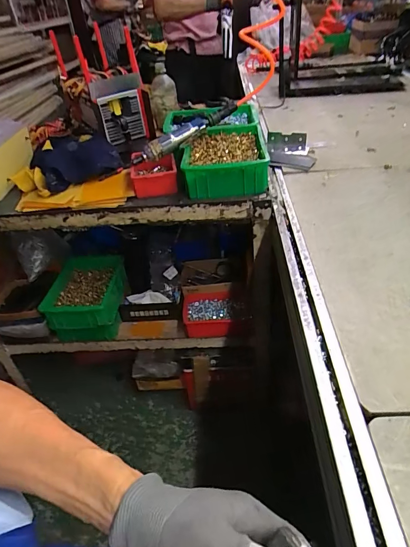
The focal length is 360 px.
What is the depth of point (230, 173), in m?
0.77
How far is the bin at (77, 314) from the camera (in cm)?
104.2
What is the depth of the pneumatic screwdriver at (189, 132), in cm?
79.7
